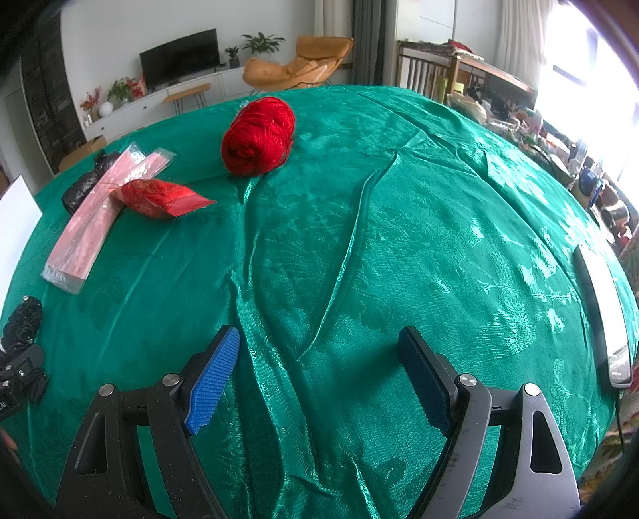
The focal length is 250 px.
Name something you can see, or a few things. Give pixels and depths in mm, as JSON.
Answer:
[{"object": "green tablecloth", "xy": [399, 248], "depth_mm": 143}]

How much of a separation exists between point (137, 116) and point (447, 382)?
2.990 meters

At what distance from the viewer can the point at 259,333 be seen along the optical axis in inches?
4.44

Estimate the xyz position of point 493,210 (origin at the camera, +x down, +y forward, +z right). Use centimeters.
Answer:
(-4.6, 16.8, 15.3)

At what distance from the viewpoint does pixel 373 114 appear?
11.98 inches

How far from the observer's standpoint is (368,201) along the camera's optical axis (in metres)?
0.172

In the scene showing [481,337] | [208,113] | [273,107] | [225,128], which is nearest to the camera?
[481,337]

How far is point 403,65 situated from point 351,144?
7.052 feet

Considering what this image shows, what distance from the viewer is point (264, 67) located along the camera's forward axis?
1.400 m

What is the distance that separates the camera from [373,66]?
1687 millimetres

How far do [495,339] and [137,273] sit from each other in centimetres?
22.7

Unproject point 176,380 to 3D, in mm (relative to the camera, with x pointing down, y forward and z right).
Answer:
(39, 67, -48)

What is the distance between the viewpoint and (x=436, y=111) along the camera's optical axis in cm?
33.2

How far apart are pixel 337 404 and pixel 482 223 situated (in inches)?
6.49

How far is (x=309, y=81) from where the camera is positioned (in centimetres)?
130.2

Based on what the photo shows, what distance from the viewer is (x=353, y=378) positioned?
9.7cm

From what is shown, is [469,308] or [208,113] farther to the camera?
[208,113]

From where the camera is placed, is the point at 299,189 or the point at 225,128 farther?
the point at 225,128
